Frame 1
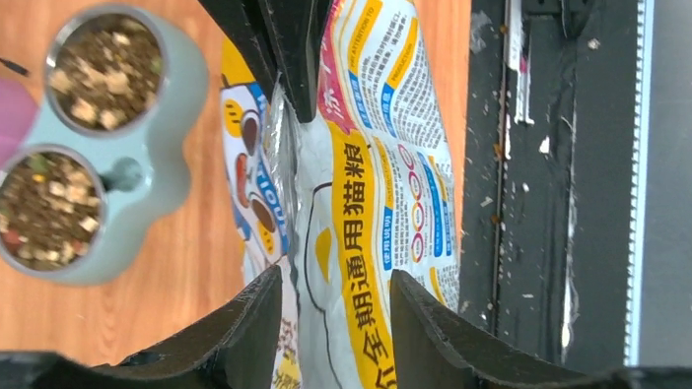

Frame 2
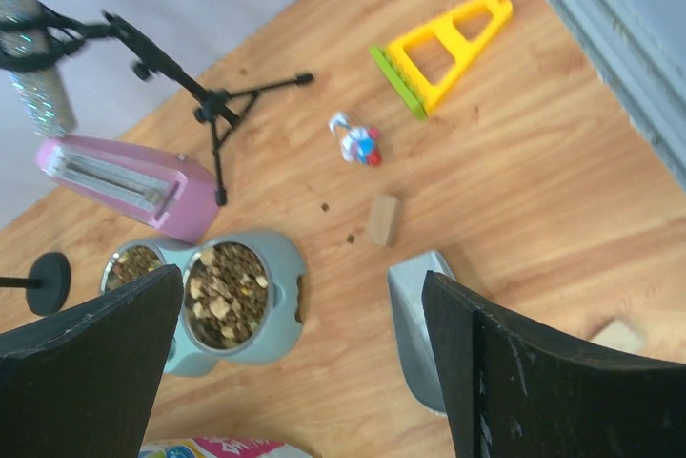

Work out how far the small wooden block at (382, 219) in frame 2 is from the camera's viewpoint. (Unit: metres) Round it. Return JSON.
{"estimate_m": 0.41}
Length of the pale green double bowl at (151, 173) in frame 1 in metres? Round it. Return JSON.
{"estimate_m": 0.28}
